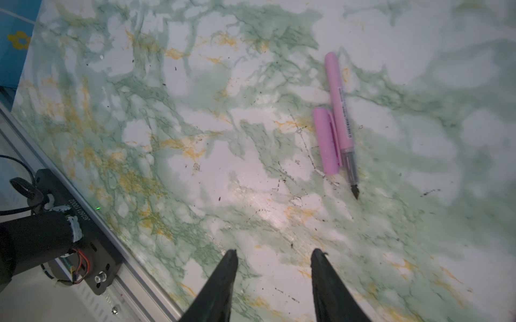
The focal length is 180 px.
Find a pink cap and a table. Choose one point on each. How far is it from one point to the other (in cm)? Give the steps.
Pink cap: pixel (327, 142), depth ~ 15.9 cm
Table: pixel (195, 125), depth ~ 20.8 cm
Difference in the image plane ~ 13.9 cm
Depth difference = 20.8 - 15.9 = 4.9 cm
Distance = sqrt(difference in the image plane**2 + depth difference**2) = sqrt(13.9**2 + 4.9**2) = 14.7 cm
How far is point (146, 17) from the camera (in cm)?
22.0
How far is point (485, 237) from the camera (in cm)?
14.0
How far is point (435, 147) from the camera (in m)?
0.15
